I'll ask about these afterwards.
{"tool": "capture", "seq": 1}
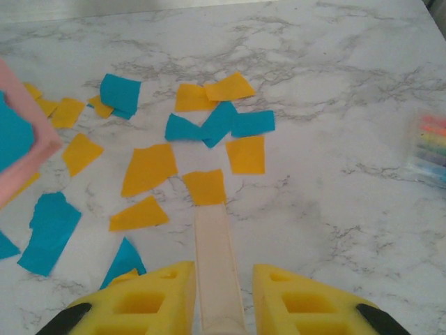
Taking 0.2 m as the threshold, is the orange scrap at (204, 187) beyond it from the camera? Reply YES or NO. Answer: YES.
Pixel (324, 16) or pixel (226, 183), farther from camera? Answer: pixel (324, 16)
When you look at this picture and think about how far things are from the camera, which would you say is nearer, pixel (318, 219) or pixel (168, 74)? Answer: pixel (318, 219)
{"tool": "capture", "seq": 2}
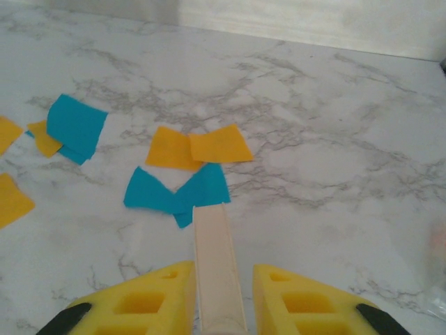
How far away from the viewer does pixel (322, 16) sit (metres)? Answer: 0.374
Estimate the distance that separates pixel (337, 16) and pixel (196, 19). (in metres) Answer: 0.195
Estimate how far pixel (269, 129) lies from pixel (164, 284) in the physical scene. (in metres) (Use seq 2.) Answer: 0.275
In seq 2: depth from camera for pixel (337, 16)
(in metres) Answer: 0.374
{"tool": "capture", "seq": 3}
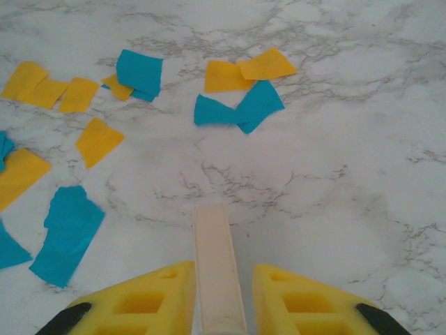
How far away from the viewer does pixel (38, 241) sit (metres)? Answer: 0.265
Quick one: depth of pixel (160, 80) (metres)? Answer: 0.343
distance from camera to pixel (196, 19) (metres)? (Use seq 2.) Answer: 0.389
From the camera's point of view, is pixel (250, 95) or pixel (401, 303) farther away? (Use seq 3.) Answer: pixel (250, 95)
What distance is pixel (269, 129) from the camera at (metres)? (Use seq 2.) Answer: 0.327
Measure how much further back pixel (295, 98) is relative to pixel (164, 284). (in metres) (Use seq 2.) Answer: 0.282
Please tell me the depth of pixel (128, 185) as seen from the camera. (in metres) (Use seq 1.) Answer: 0.335
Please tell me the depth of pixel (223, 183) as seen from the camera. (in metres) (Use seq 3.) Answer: 0.278
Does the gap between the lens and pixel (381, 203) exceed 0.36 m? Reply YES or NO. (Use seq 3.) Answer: NO.
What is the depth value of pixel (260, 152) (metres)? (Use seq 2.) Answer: 0.310
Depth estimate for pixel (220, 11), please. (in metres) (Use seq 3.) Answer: 0.392
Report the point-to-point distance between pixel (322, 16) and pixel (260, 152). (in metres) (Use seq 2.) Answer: 0.223
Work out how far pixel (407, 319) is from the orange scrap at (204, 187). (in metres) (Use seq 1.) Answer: 0.239
